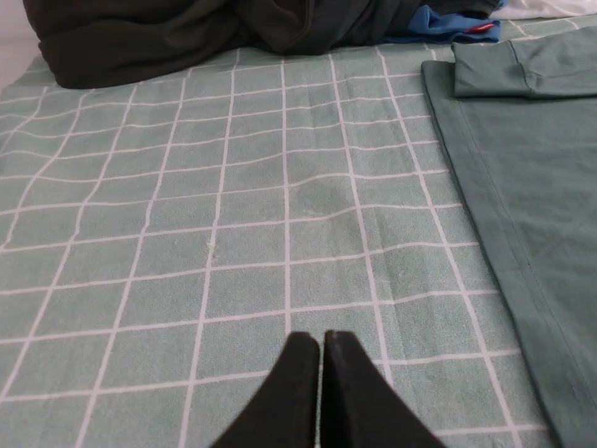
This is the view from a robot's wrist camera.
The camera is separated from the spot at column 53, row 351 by 30 centimetres.
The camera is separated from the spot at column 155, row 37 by 55 centimetres.
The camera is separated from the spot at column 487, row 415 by 24 centimetres.
